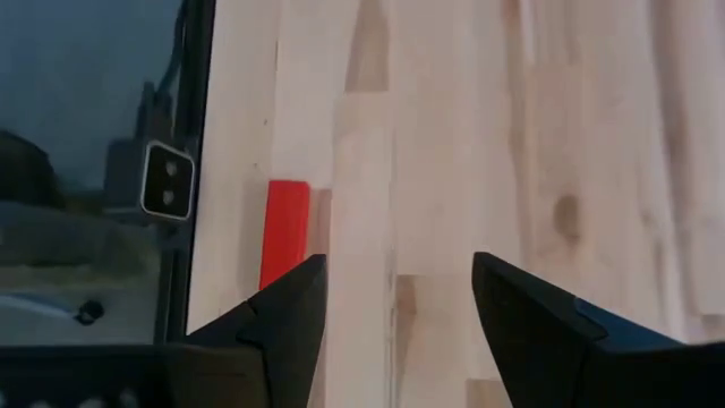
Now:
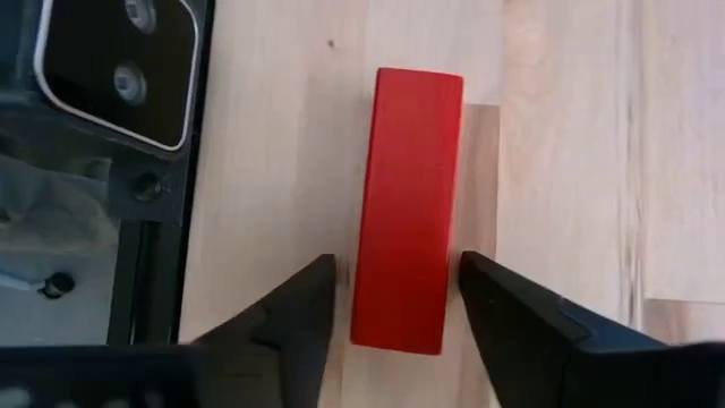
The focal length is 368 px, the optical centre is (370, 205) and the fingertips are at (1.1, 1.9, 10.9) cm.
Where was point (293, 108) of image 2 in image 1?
[237, 199]
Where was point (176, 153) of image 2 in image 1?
[185, 220]
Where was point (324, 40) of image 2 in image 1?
[252, 163]
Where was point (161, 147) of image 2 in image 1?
[179, 219]
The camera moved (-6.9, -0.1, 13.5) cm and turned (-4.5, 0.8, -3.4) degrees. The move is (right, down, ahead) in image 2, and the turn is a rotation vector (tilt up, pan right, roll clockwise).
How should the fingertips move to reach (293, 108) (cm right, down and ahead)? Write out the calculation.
In image 1: (237, 199)
Lens distortion: small
Without the rotation = (237, 199) rotated by (4.5, -0.8, 3.4) degrees = (232, 162)
Parallax in x = 232 - 293 = -61 px
Pixels from centre = 232 - 370 = -138 px
Depth = (focal length × move right - pixels from centre × move ahead) / parallax = (368 × (-6.9) - (-138) × 13.5) / (-61) = (-2539.2 - (-1863)) / (-61) = -676.2 / (-61) = 11.1 cm
Right of the camera = (x - centre x) × depth / focal length = (293 - 370) × 11.1 / 368 = -2.3 cm
Down from the camera = (y - centre y) × depth / focal length = (108 - 205) × 11.1 / 368 = -2.9 cm
Offset = (right, down, depth) - fingertips = (-2.3, -2.9, 11.1) - (1.1, 1.9, 10.9) = (-3.4, -4.8, 0.2) cm
Between the fingers? no
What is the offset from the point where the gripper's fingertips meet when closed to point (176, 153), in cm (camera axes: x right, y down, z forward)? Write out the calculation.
In image 1: (185, 220)
Lens distortion: small
Without the rotation = (185, 220) rotated by (4.5, -0.8, 3.4) degrees = (179, 180)
Parallax in y = 180 - 153 = 27 px
Pixels from centre = 180 - 205 = -25 px
Depth = (focal length × move down - pixels from centre × move ahead) / parallax = (368 × (-0.1) - (-25) × 13.5) / 27 = (-36.8 - (-337.5)) / 27 = 300.7 / 27 = 11.1 cm
Right of the camera = (x - centre x) × depth / focal length = (176 - 370) × 11.1 / 368 = -5.9 cm
Down from the camera = (y - centre y) × depth / focal length = (153 - 205) × 11.1 / 368 = -1.6 cm
Offset = (right, down, depth) - fingertips = (-5.9, -1.6, 11.1) - (1.1, 1.9, 10.9) = (-7.0, -3.5, 0.2) cm
Between the fingers? no
